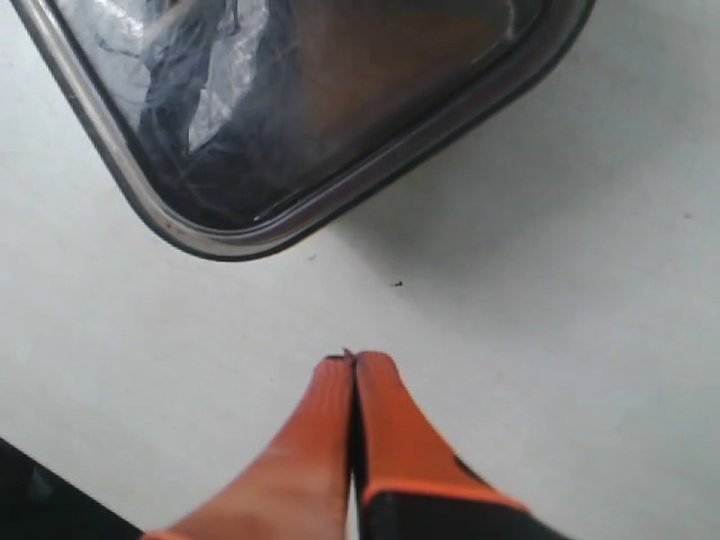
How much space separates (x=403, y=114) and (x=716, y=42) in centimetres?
12.2

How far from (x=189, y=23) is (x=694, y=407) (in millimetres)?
217

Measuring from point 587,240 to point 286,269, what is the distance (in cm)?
12.5

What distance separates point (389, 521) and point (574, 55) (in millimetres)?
190

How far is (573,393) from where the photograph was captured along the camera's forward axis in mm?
217

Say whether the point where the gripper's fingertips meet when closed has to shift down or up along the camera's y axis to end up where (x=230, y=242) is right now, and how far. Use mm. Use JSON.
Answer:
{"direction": "up", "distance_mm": 33}

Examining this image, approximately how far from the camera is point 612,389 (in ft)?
0.698

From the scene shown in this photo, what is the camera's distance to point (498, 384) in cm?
22.5

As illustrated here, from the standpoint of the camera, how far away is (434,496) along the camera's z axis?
0.223 ft

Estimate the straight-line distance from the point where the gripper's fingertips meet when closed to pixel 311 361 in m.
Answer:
0.131

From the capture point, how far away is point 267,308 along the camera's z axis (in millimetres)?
251

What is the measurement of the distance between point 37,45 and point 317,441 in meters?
0.163

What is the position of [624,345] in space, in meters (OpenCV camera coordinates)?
(0.100, 0.037, 0.210)

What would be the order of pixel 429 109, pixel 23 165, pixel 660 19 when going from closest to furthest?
pixel 429 109 < pixel 660 19 < pixel 23 165

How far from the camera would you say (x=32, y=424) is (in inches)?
11.74

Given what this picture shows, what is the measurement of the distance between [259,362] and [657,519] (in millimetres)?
172

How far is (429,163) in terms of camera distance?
224mm

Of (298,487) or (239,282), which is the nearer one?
(298,487)

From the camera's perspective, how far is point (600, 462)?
0.711 ft

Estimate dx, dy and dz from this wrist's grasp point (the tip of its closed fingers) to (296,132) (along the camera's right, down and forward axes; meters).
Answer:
(-0.017, -0.064, 0.038)

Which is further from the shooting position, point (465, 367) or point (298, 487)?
point (465, 367)

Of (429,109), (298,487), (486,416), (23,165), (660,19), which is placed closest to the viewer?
(298,487)

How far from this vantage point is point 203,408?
0.266 meters

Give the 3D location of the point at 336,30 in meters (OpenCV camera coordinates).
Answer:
(-0.006, -0.060, 0.155)

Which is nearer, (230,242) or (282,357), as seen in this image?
(230,242)

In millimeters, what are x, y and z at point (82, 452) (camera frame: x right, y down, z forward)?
(-143, 107, 290)

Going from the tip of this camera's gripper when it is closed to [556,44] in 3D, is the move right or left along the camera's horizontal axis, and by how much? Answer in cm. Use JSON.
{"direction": "right", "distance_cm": 5.0}
